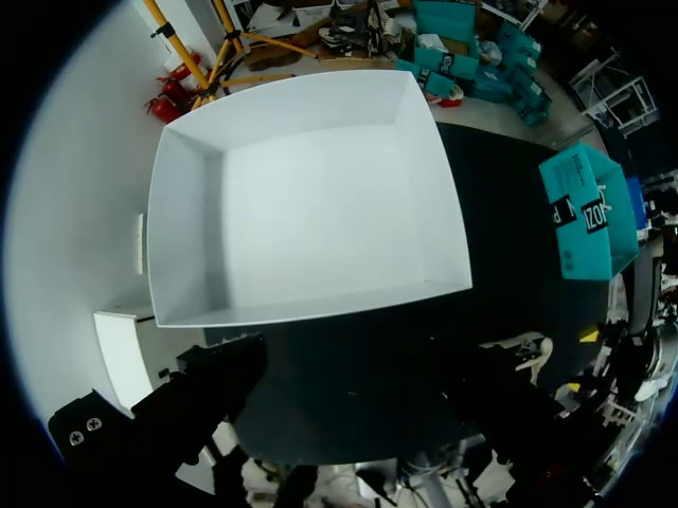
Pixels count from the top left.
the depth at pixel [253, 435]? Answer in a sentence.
I'd estimate 333 mm.

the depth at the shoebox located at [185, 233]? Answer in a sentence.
I'd estimate 289 mm.

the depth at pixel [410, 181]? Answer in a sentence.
I'd estimate 342 mm.

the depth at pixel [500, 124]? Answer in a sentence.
I'd estimate 1150 mm.

